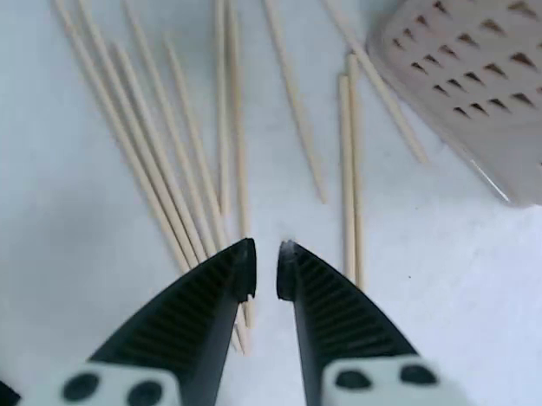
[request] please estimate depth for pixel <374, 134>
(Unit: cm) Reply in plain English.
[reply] In this image, the depth of pixel <374, 134> is roughly 23.8 cm.
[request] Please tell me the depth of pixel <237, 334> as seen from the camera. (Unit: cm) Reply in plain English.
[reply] Measured from the camera, pixel <237, 334> is 24.8 cm away.
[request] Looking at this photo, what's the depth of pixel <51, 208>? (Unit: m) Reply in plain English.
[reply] From where the picture was taken, pixel <51, 208> is about 0.231 m away.
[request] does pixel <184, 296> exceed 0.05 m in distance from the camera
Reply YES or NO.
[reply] YES
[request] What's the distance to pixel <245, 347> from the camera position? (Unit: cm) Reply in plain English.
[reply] The camera sees pixel <245, 347> at a depth of 24.9 cm.
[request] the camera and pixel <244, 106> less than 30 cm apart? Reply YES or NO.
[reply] YES
